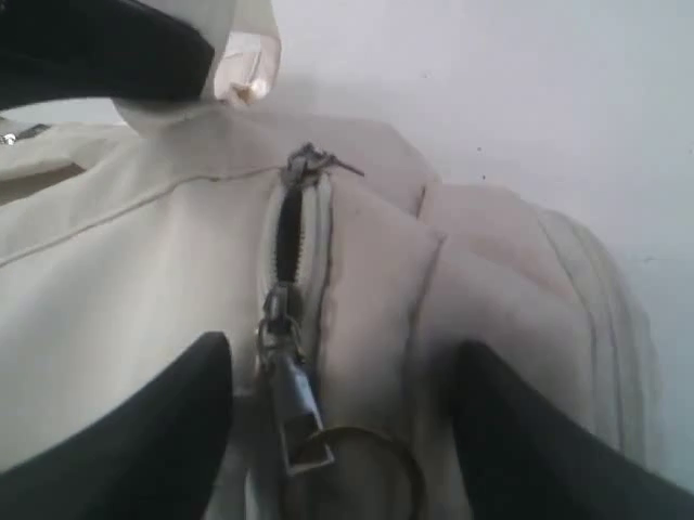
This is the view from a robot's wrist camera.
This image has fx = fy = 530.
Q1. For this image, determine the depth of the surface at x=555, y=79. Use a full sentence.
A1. Seen from the camera, the surface at x=555, y=79 lies at a depth of 37.6 cm.

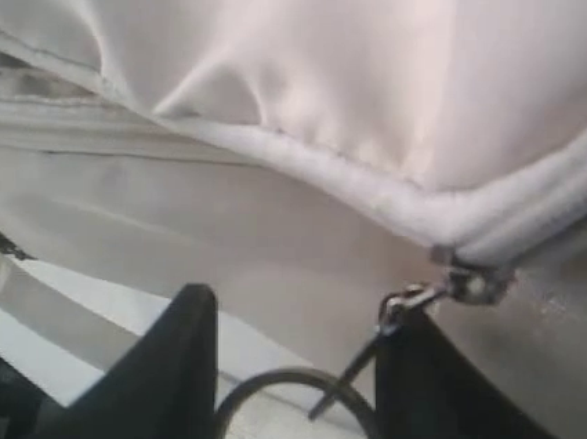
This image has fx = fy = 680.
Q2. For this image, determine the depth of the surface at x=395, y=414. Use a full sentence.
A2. Seen from the camera, the surface at x=395, y=414 lies at a depth of 8.2 cm.

